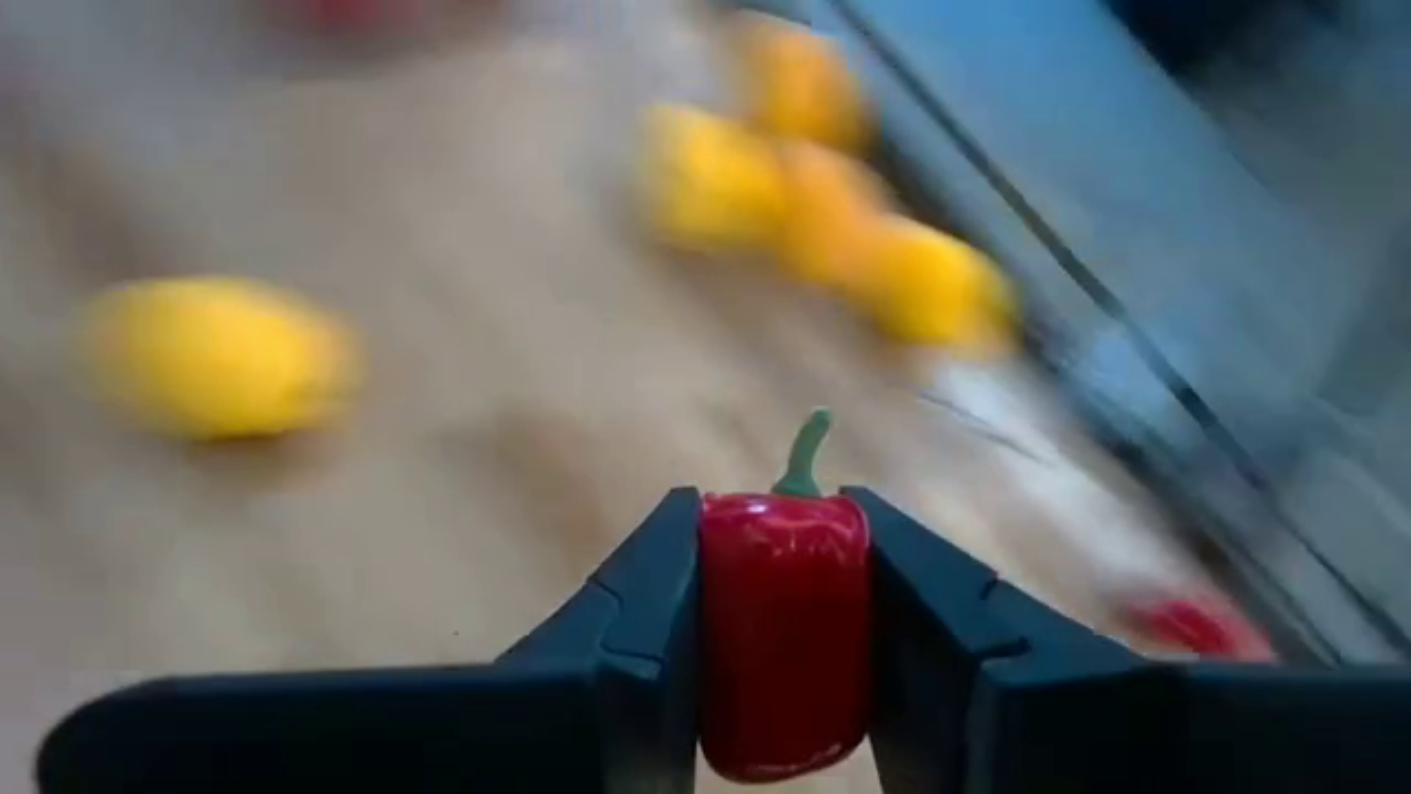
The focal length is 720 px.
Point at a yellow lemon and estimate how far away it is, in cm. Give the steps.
Position in the image: (223, 360)
Endpoints: (215, 275), (226, 438)
Apparent size = sqrt((226 - 215)**2 + (438 - 275)**2) = 163 px
True size ~ 5.5 cm
Distance = focal length * true size / apparent size = 720 * 5.5 / 163 = 24.3 cm
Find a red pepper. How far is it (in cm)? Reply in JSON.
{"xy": [785, 587], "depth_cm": 8.1}
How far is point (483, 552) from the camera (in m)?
0.27
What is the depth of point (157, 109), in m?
0.29
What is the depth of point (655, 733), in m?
0.05
